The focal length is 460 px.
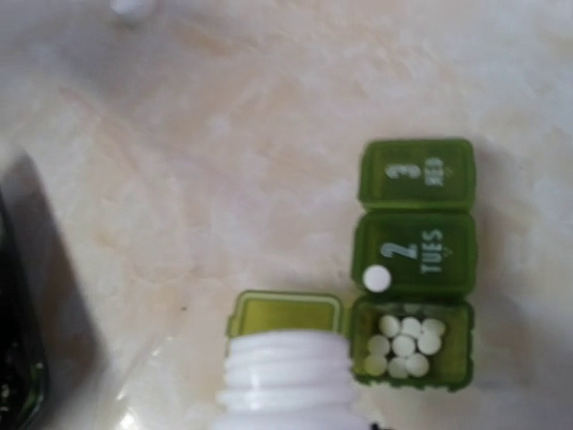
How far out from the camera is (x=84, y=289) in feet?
0.73

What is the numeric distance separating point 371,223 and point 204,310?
8.3 centimetres

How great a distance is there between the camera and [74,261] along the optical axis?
23.2 cm

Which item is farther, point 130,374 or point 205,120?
point 205,120

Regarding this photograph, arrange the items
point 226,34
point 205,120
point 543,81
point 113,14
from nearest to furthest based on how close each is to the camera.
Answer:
point 543,81, point 205,120, point 226,34, point 113,14

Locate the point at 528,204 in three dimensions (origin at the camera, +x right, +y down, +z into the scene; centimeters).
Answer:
(9.5, -0.4, 16.3)

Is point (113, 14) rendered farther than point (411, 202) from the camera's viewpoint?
Yes

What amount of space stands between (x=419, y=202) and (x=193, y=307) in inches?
4.15

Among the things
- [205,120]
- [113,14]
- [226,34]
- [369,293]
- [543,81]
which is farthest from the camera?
[113,14]

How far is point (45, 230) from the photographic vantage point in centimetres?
25.1

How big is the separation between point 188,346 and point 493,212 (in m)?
0.14

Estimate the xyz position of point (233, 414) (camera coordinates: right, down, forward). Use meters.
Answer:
(-0.009, 0.037, 0.081)

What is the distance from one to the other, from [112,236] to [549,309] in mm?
202

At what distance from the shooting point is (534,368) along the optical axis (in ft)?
0.46

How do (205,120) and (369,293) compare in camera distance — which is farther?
(205,120)

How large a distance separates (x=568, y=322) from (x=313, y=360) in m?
0.11

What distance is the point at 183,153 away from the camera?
0.774 feet

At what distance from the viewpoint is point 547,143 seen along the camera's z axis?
170 millimetres

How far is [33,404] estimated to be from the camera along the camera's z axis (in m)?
0.17

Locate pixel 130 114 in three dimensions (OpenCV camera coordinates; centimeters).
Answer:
(-9.2, -6.1, 26.6)

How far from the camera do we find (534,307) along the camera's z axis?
14.8 cm

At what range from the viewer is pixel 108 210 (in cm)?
23.8

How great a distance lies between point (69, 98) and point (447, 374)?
0.29 metres
